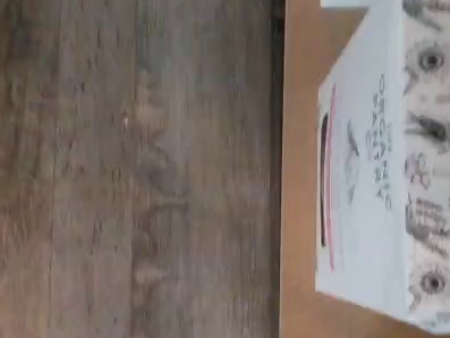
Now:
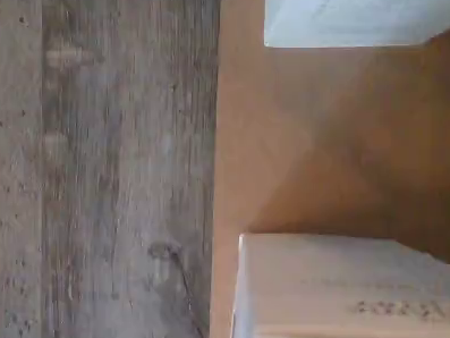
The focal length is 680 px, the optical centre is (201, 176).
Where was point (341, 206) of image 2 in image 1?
out of view
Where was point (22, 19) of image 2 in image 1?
[116, 248]
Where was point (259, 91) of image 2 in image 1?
[311, 323]
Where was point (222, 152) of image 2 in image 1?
out of view
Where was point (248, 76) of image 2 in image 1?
[303, 312]
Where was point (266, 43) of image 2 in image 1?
[316, 289]
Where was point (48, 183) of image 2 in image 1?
out of view
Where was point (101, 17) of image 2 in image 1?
[177, 245]
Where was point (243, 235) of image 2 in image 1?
out of view
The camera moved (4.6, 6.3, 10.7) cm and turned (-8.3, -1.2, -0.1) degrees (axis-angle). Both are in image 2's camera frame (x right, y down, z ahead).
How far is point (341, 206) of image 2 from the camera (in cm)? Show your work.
In image 1: out of view, so can't triangulate
Estimated depth ≈ 29.0 cm
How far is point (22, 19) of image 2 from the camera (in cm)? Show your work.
In image 1: (116, 248)
Lens distortion: small
Corrected for the turn = (116, 248) rotated by (8.3, 1.2, 0.1) degrees = (131, 149)
Shift in y = 149 - 19 = 130 px
Pixels from centre = 149 - 176 = -27 px
Depth = (focal length × move down - pixels from centre × move ahead) / shift = (680 × 6.3 - (-27) × 10.7) / 130 = (4284 - (-288.9)) / 130 = 4572.9 / 130 = 35.2 cm
